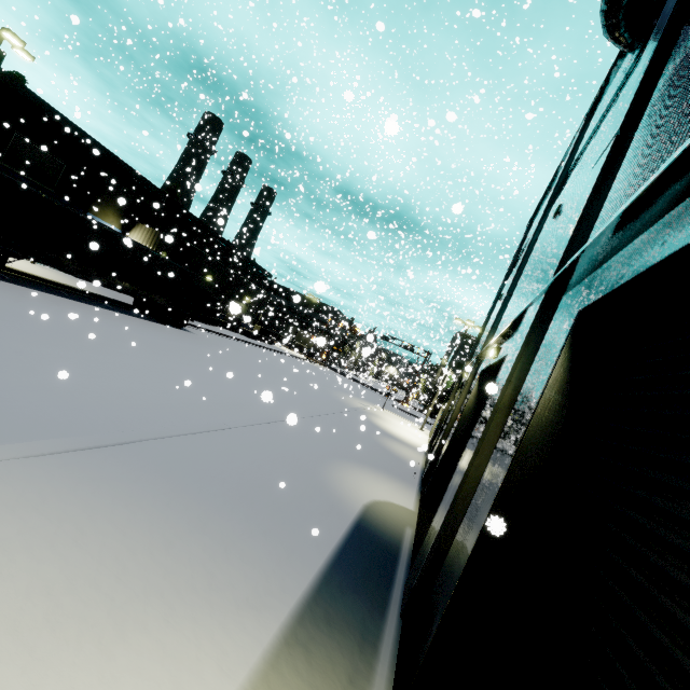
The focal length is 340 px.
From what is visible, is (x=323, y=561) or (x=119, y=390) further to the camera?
(x=119, y=390)

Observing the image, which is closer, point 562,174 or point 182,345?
point 562,174

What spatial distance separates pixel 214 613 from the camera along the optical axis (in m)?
3.42

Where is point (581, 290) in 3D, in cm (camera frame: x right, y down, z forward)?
(269, -62, 392)

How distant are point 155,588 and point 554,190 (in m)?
15.5

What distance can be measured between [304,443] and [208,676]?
297 inches

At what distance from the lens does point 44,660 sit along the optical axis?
8.04ft

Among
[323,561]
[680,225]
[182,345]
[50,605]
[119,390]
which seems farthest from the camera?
[182,345]

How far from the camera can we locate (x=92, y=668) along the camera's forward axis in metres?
2.53

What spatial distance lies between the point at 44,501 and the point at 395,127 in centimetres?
548

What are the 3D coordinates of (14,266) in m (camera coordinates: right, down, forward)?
(-16.40, -3.88, 17.12)

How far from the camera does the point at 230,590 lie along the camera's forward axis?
12.4ft

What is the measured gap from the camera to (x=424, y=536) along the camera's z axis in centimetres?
802

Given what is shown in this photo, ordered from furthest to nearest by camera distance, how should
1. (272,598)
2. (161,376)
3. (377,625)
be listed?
1. (161,376)
2. (377,625)
3. (272,598)

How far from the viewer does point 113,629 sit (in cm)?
287

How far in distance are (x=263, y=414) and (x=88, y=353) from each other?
5685mm

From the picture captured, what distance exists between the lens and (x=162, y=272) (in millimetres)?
21047

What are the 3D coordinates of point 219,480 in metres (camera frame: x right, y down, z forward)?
(-2.18, 2.35, 5.99)

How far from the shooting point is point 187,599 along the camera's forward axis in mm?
3434

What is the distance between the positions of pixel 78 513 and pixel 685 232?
19.7ft

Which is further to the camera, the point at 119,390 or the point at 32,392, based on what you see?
the point at 119,390

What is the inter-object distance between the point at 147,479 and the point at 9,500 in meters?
1.61

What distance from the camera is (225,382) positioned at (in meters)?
14.8
